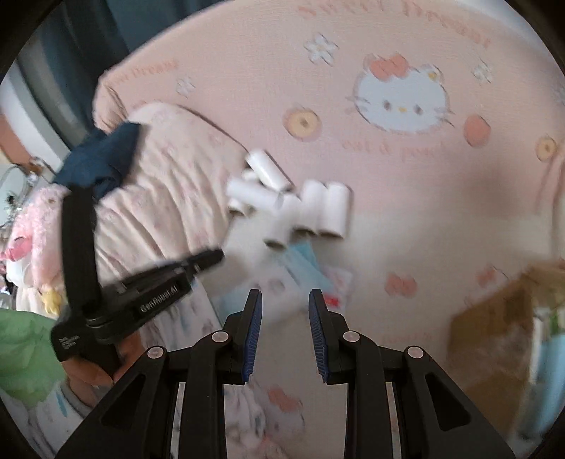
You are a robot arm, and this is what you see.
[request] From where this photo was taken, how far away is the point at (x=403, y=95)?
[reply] about 27.5cm
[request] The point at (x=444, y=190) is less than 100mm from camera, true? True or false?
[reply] false
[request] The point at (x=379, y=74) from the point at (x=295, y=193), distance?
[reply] about 29.7cm
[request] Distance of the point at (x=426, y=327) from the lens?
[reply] about 27.4cm
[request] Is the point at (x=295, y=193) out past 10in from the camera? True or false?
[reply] true
